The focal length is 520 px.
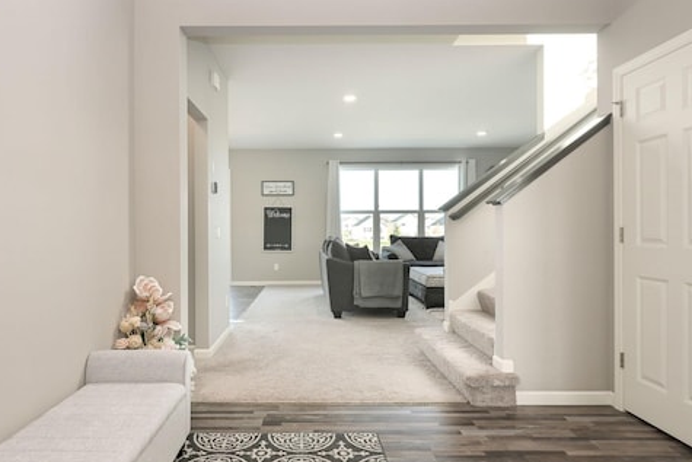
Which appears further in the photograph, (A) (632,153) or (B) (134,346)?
(A) (632,153)

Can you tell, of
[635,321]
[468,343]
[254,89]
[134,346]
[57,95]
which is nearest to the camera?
[57,95]

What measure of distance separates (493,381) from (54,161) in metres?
2.63

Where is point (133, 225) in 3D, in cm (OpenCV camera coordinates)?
(-124, -3, 295)

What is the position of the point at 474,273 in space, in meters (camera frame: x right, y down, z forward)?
(1.14, 0.38, 4.75)

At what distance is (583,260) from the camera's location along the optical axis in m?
3.28

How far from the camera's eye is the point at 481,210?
482cm

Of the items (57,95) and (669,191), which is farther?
(669,191)

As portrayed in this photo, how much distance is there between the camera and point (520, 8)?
3168 mm

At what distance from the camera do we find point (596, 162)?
10.8ft

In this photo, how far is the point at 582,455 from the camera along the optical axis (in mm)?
2547

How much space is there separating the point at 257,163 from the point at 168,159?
7.09 metres

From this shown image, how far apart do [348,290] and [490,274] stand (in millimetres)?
1986

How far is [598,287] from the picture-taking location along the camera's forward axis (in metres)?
3.28

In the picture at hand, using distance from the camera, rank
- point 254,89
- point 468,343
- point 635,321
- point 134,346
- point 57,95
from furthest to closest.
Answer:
1. point 254,89
2. point 468,343
3. point 635,321
4. point 134,346
5. point 57,95

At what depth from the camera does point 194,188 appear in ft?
14.5

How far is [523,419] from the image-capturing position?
3.01 metres

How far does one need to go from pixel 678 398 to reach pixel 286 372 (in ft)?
7.84

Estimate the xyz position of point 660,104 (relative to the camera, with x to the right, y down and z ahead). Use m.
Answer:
(1.64, -0.66, 2.87)

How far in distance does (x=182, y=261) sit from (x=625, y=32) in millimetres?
2905

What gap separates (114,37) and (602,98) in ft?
9.59

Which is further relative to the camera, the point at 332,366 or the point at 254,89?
the point at 254,89

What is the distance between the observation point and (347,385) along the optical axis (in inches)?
140
